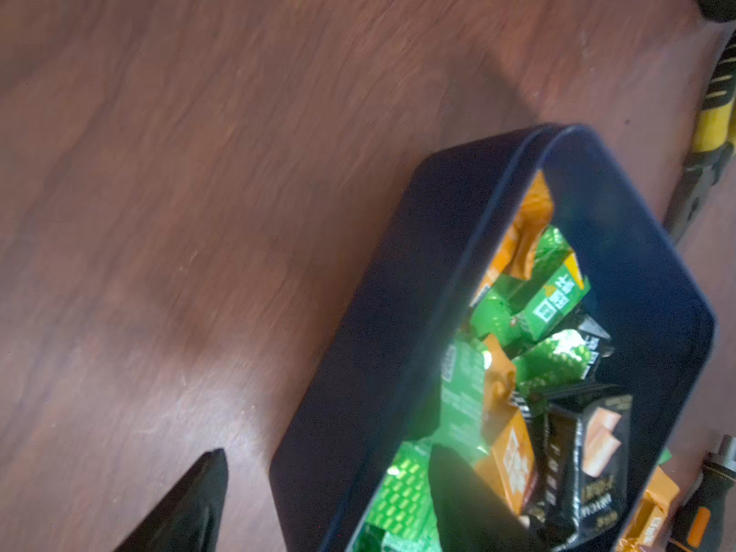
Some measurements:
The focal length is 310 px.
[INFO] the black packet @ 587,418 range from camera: 14.7 cm
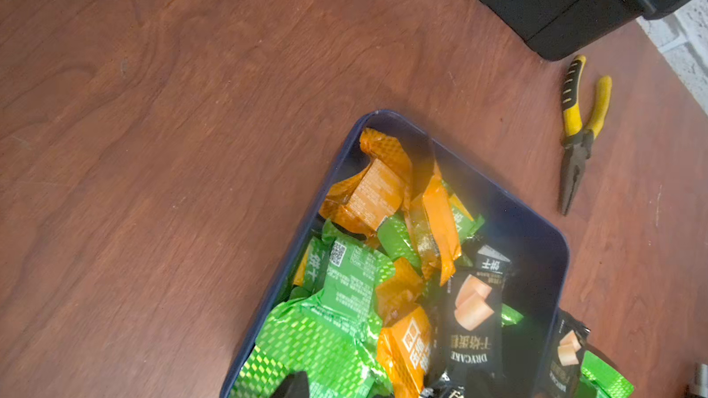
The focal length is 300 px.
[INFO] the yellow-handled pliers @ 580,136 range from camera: 31.0 cm
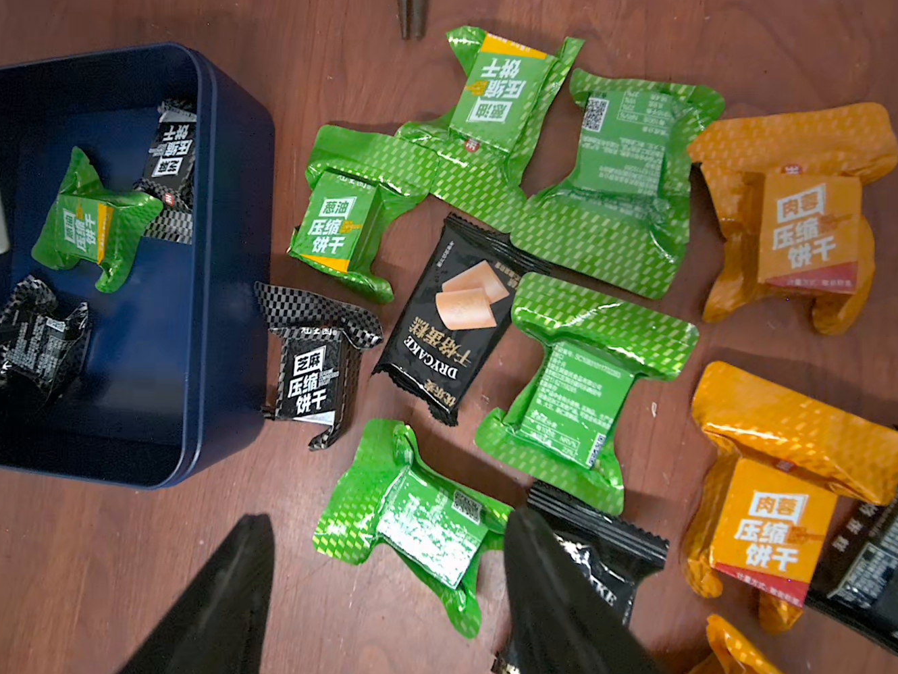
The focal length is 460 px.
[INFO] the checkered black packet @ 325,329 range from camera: 21.7 cm
